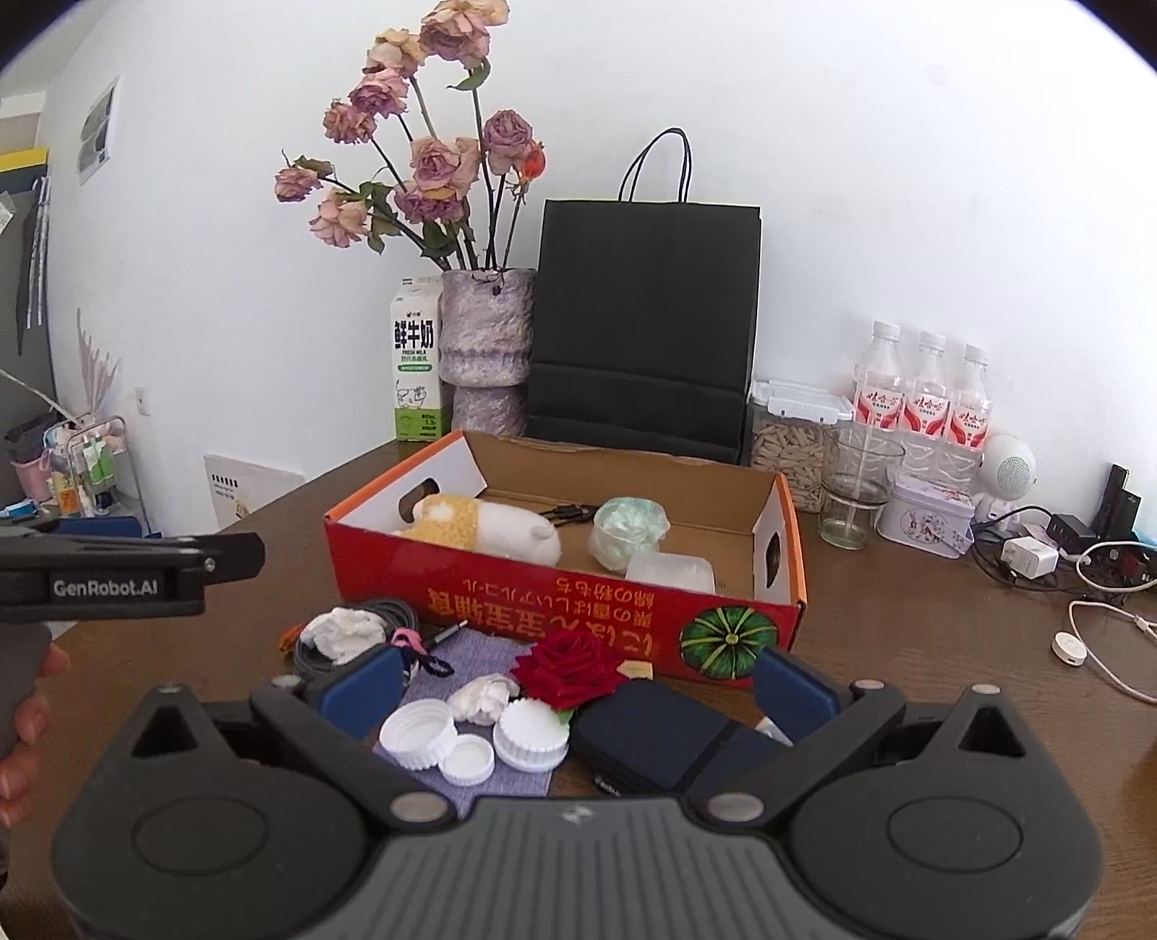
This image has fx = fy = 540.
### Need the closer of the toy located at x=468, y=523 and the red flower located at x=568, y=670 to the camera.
The red flower is closer.

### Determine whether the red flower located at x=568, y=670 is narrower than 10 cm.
yes

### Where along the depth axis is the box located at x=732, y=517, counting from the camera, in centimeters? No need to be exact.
I'd estimate 51 cm.

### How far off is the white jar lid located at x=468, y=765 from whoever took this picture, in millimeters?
Approximately 251 mm.

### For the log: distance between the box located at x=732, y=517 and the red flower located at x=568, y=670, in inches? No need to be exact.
roughly 12 in

